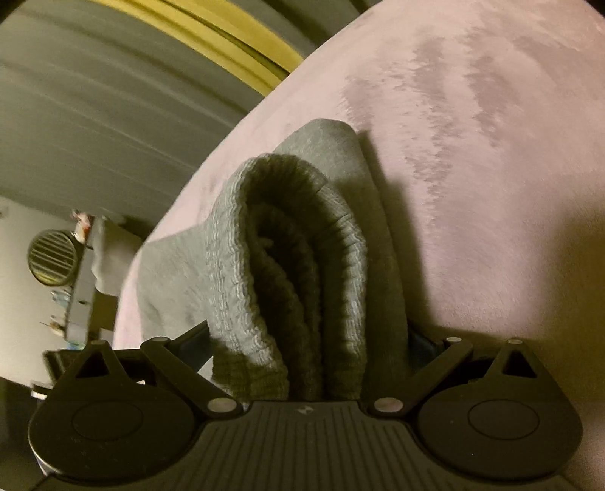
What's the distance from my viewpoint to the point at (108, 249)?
Approximately 1303 mm.
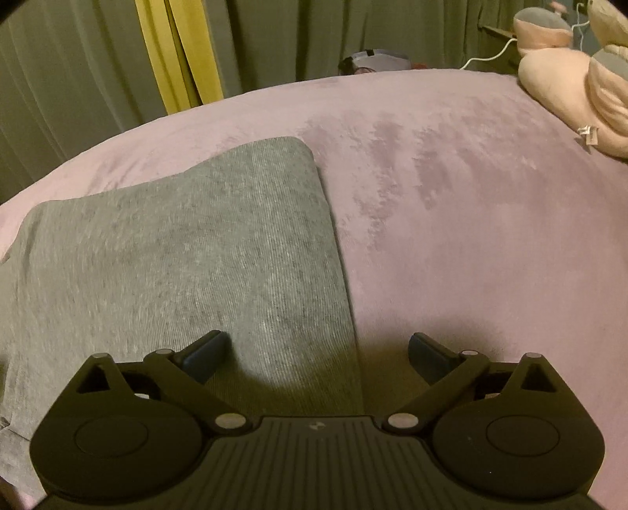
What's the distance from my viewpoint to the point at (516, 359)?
Approximately 132 mm.
